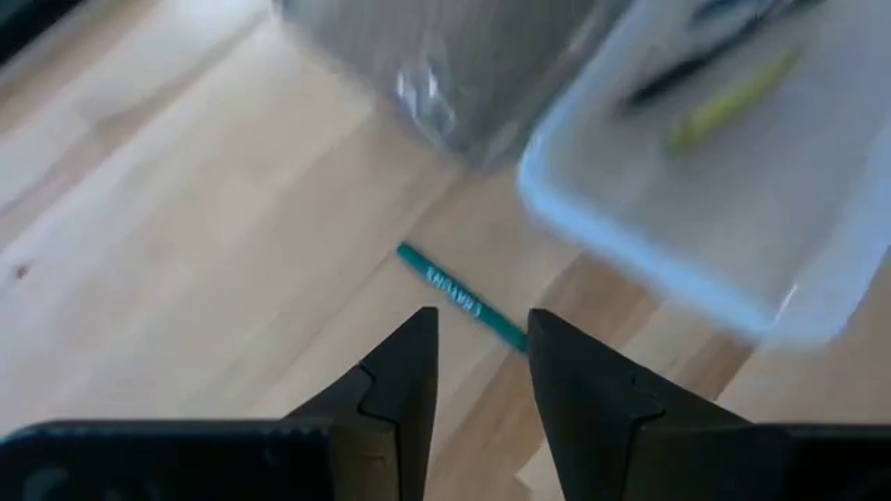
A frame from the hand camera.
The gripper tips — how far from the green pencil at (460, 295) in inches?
around 4.3 inches
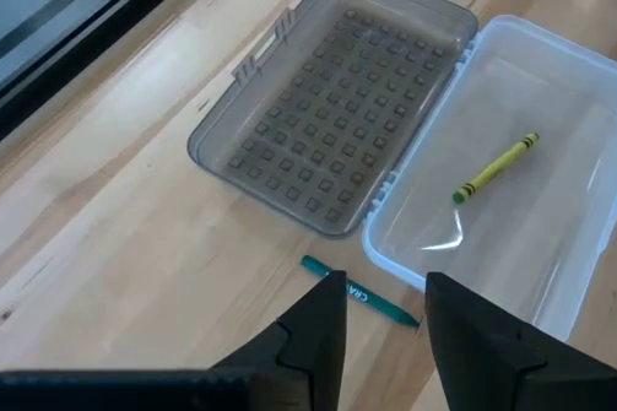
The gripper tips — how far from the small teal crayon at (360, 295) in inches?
around 6.1 inches
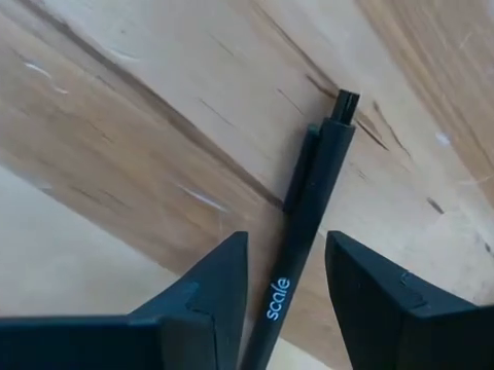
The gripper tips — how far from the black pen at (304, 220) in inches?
around 0.3 inches
